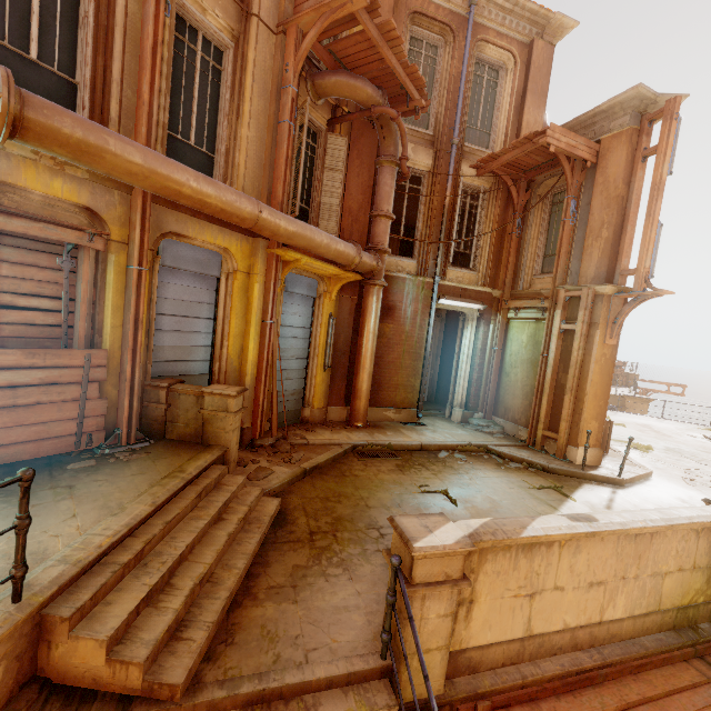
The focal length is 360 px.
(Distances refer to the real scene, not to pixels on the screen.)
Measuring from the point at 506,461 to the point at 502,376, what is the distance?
3424 millimetres

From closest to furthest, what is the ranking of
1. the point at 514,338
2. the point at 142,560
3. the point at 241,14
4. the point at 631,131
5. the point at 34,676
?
the point at 34,676 → the point at 142,560 → the point at 241,14 → the point at 631,131 → the point at 514,338

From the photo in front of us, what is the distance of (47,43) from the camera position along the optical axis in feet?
15.5

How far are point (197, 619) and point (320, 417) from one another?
22.5 ft

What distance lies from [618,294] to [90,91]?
36.1 feet

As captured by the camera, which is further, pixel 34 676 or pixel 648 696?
pixel 648 696

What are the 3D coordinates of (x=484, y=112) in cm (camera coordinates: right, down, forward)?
(418, -784, 1148)

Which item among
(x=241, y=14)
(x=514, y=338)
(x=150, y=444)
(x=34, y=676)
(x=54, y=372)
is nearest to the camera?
(x=34, y=676)

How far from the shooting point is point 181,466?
16.8 ft

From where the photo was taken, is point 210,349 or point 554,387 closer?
point 210,349

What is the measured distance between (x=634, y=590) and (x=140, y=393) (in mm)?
7349

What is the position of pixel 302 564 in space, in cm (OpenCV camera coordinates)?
(-65, 258, 438)

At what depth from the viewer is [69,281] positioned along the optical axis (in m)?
5.00

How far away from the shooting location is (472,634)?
3467 mm

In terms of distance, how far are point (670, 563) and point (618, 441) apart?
10.2 m

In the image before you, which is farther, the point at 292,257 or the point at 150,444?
the point at 292,257

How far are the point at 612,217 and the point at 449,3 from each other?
7.74 m

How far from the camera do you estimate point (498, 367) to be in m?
11.7

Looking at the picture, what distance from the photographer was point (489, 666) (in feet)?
11.7

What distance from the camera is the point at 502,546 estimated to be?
346 cm

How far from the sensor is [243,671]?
118 inches

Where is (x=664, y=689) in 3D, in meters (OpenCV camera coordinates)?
(3.35, 3.62, 3.85)

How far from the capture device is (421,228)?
1105 centimetres
